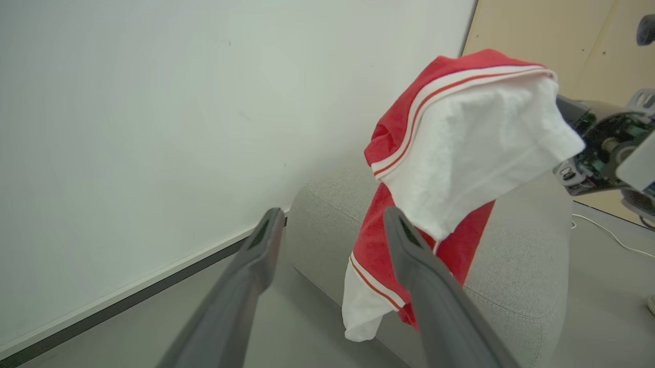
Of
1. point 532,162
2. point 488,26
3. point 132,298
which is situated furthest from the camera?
point 488,26

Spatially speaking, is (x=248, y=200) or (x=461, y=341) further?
(x=248, y=200)

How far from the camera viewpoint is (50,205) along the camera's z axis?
43.3 cm

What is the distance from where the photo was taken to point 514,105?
156 mm

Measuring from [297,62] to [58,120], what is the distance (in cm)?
54.2

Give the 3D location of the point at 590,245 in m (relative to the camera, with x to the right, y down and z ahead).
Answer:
(1.117, 0.217, 1.008)

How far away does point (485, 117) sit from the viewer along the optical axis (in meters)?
0.164

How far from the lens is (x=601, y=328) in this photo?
68.9 cm

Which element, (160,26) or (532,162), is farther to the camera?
(160,26)

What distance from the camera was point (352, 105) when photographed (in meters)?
0.962

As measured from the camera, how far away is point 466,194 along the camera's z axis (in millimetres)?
190

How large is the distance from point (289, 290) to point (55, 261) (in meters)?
0.528

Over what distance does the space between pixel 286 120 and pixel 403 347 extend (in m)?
0.659

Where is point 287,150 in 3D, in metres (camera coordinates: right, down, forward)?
(-0.133, -0.146, 0.816)

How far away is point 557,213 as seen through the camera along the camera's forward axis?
540 millimetres

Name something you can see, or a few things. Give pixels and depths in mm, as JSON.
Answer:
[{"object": "hanging clothing", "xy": [460, 138], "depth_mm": 175}, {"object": "seat", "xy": [512, 275], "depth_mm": 395}]

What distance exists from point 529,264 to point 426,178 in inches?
14.93

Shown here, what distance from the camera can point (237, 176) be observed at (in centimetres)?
71.6
